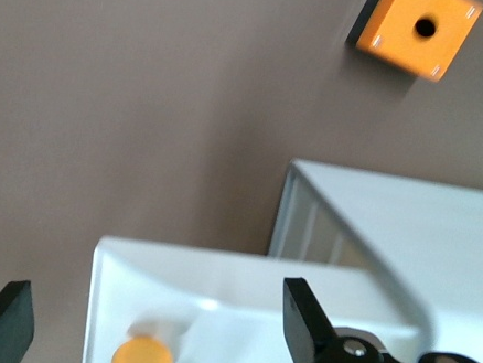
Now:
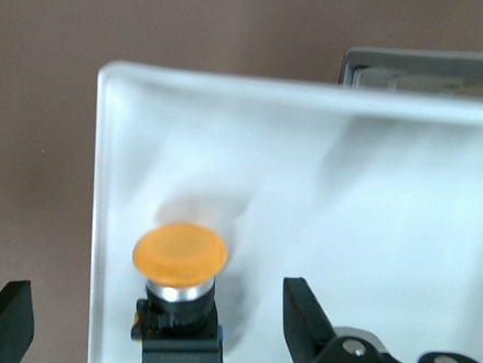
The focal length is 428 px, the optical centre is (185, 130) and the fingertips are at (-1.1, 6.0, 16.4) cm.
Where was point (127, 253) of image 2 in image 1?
[107, 356]
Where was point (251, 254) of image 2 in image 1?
[193, 355]
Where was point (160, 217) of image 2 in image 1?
[130, 332]
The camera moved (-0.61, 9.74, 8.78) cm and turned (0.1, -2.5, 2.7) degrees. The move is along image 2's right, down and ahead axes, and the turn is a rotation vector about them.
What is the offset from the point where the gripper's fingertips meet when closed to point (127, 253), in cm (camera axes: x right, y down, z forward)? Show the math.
In image 1: (107, 356)
Lens distortion: small
With the camera's turn undone = (107, 356) rotated by (-0.1, 2.5, -2.7) degrees = (137, 358)
Shift in y = 358 − 253 = 105 px
Pixels from centre = 358 − 130 = 228 px
Depth = (focal length × move down − pixels from centre × move ahead) ÷ shift = (428 × 9.74 − 228 × 8.78) ÷ 105 = (4168.72 − 2001.84) ÷ 105 = 2166.88 ÷ 105 = 20.6 cm
Right of the camera = (x − centre x) × depth ÷ focal length = (127 − 185) × 20.6 ÷ 428 = -2.8 cm
Down from the camera = (y − centre y) × depth ÷ focal length = (253 − 130) × 20.6 ÷ 428 = 5.9 cm
From the fingertips = (right, down, depth) − fingertips = (-2.8, 5.9, 20.6) − (-1.1, 6.0, 16.4) = (-1.7, -0.1, 4.2) cm
If I closed now, would that point be between the fingertips? no
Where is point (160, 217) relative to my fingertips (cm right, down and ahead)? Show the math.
In image 1: (130, 332)
Lens distortion: small
With the camera's turn undone = (130, 332) rotated by (-0.1, 2.5, -2.7) degrees = (158, 334)
Shift in y = 334 − 217 = 117 px
Pixels from centre = 334 − 130 = 204 px
Depth = (focal length × move down − pixels from centre × move ahead) ÷ shift = (428 × 9.74 − 204 × 8.78) ÷ 117 = (4168.72 − 1791.12) ÷ 117 = 2377.6 ÷ 117 = 20.3 cm
Right of the camera = (x − centre x) × depth ÷ focal length = (160 − 185) × 20.3 ÷ 428 = -1.2 cm
Down from the camera = (y − centre y) × depth ÷ focal length = (217 − 130) × 20.3 ÷ 428 = 4.1 cm
From the fingertips = (right, down, depth) − fingertips = (-1.2, 4.1, 20.3) − (-1.1, 6.0, 16.4) = (-0.1, -1.9, 3.9) cm
If I closed now, would that point be between the fingertips? no
